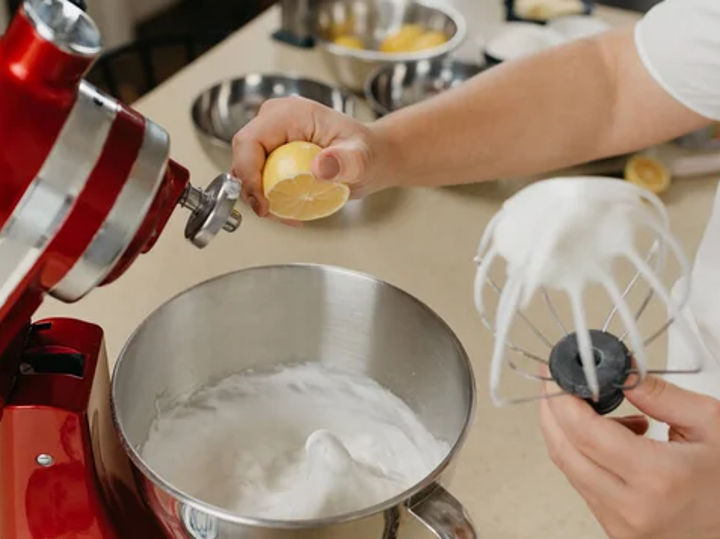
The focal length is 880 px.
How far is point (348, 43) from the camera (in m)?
1.556
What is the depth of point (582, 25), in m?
1.522
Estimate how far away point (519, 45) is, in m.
1.400
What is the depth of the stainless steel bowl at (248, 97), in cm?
136.6
